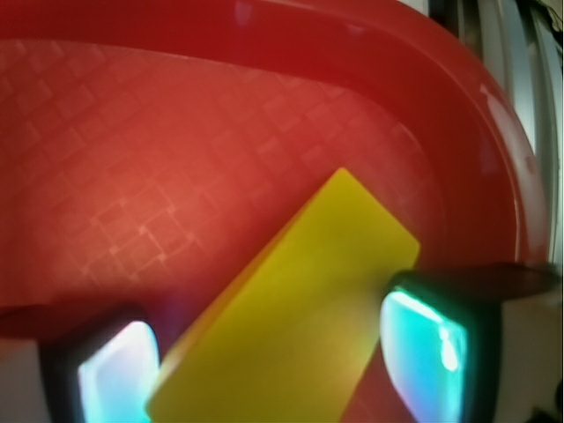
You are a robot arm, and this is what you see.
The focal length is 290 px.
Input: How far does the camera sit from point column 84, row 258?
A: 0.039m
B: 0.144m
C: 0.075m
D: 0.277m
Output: C
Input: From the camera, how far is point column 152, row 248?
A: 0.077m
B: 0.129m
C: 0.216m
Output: A
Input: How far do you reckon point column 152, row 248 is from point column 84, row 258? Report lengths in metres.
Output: 0.018m
